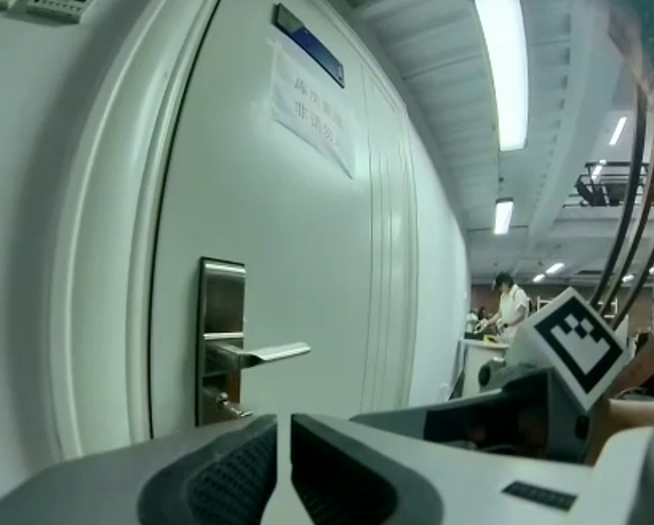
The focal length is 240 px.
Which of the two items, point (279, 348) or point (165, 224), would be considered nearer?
point (165, 224)

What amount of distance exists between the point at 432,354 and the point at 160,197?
1.678 metres

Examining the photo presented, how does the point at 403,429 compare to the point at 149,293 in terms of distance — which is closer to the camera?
the point at 403,429

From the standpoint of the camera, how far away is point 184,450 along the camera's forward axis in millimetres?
55

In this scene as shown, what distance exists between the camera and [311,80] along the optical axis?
0.536m

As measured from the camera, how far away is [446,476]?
2.03 inches

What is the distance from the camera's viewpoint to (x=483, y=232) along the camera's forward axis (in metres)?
3.687

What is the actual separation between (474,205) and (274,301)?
353.6 centimetres

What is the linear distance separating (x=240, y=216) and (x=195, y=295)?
13.6cm

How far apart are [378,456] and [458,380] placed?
3453mm

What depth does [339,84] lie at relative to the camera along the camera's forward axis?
0.656 m

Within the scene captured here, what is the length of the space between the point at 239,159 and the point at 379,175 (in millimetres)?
568

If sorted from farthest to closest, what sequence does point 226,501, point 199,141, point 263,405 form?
point 263,405 → point 199,141 → point 226,501

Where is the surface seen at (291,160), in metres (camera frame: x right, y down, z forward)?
(-0.062, -0.196, 0.451)

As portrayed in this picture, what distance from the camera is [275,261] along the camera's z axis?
39.5 centimetres

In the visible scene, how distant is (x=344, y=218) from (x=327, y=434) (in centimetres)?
54.4

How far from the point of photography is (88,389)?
14.2cm

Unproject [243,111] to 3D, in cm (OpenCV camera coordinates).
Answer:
(-12.8, -25.8, 36.4)

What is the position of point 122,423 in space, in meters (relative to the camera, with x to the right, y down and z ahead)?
(-0.217, 0.171, 0.166)

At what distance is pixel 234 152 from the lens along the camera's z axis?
13.50 inches

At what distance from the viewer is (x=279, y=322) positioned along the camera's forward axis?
389 millimetres

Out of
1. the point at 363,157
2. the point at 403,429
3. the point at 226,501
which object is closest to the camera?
the point at 226,501
